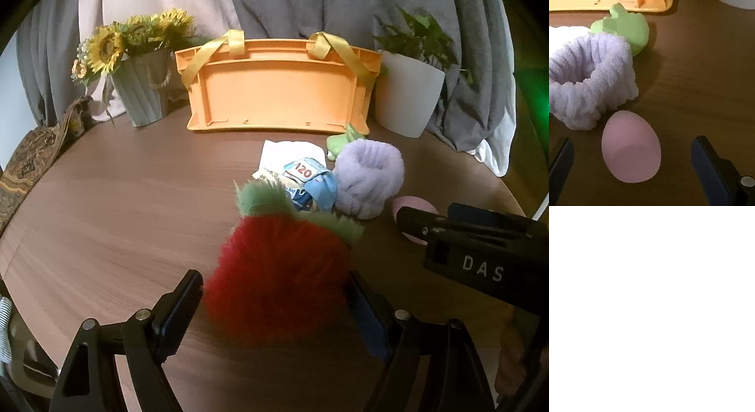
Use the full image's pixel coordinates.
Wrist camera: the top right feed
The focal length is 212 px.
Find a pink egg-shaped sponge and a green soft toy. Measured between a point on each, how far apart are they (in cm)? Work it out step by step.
Pink egg-shaped sponge: pixel (630, 150), depth ≈ 12.2 cm
Green soft toy: pixel (625, 29), depth ≈ 20.4 cm
Gap in the image plane ≈ 9.4 cm
Depth gap = 20.4 − 12.2 = 8.2 cm
Distance = √(gap in the image plane² + depth gap²) = √(9.4² + 8.2²) = 12.5 cm
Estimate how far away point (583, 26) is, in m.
0.252
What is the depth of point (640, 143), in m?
0.122
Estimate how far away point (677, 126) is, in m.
0.163
